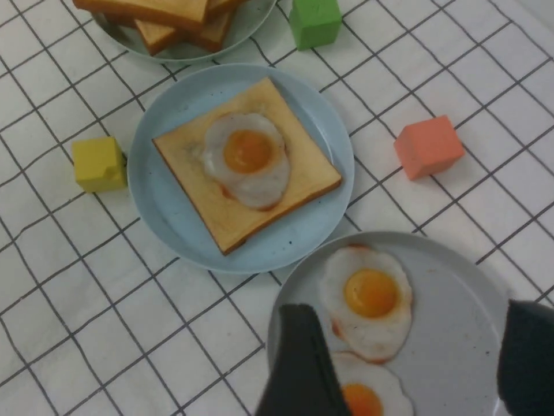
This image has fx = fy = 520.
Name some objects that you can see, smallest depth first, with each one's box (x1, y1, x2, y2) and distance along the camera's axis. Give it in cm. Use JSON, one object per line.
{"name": "fried egg", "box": [331, 352, 414, 416], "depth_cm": 38.7}
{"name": "gray plate", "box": [268, 232, 508, 416], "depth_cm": 39.6}
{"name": "fried egg", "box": [319, 246, 413, 363], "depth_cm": 40.5}
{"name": "orange cube", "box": [394, 116, 465, 180], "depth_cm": 41.4}
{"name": "bread slice", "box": [154, 78, 342, 255], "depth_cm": 42.4}
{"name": "yellow cube", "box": [72, 136, 127, 192], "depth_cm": 42.9}
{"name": "fried egg", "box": [202, 113, 290, 210], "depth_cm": 43.1}
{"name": "light blue plate", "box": [128, 64, 354, 273], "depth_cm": 45.1}
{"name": "bread slice", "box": [134, 11, 235, 55], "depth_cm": 45.6}
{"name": "bread slice", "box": [104, 13, 137, 29], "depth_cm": 48.7}

